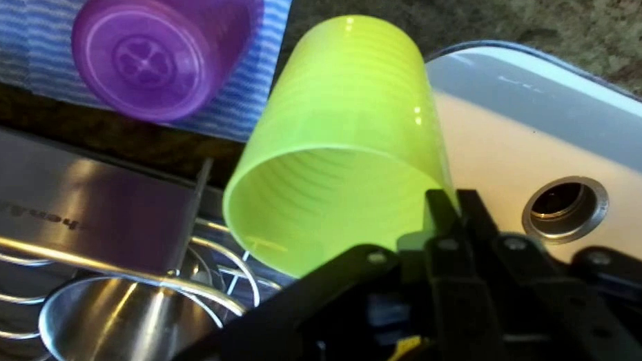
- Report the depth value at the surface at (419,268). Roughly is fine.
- 12 centimetres.
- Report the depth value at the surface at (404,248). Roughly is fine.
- 13 centimetres.
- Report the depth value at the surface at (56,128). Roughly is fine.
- 31 centimetres.
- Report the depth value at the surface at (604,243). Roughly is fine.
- 67 centimetres.
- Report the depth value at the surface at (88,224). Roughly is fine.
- 23 centimetres.
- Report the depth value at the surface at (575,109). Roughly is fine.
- 55 centimetres.
